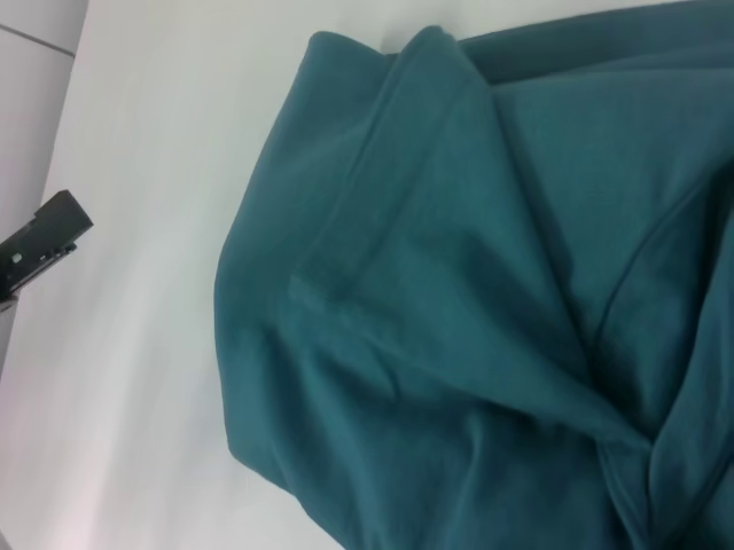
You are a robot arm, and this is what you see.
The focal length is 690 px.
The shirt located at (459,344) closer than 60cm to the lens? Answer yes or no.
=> yes
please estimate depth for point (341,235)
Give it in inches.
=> 10.3in
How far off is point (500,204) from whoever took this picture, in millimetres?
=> 234mm
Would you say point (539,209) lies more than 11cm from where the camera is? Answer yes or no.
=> yes
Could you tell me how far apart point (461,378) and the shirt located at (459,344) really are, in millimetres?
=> 11mm
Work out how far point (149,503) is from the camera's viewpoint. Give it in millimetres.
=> 430mm
